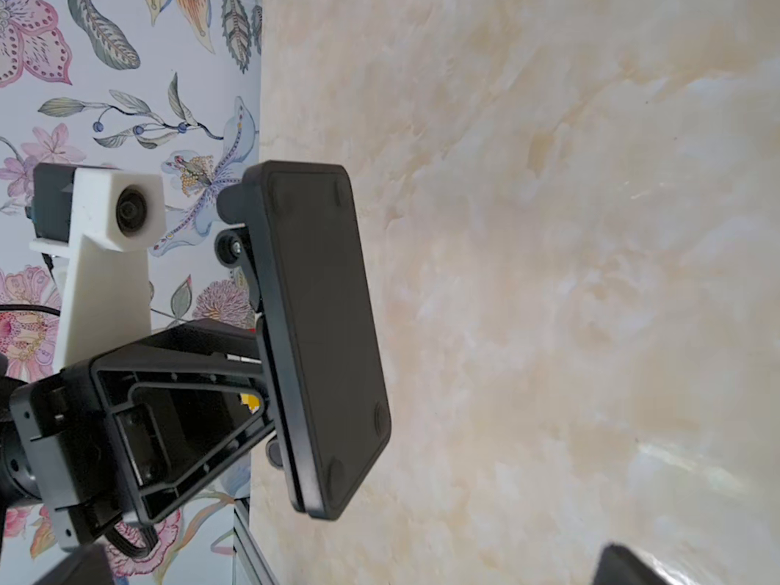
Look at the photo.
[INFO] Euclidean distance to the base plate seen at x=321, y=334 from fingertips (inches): 3
